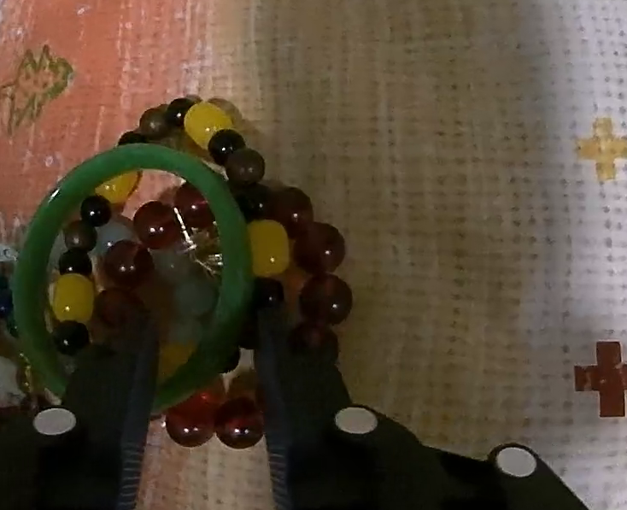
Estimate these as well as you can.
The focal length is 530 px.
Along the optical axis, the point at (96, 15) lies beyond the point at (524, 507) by 10.6 centimetres.
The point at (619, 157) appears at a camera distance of 12.0 centimetres.
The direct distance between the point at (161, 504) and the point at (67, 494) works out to 8.3 centimetres.
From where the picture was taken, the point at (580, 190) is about 12.2 centimetres away.
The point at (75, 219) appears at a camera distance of 14.4 centimetres.
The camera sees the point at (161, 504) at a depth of 13.5 centimetres.
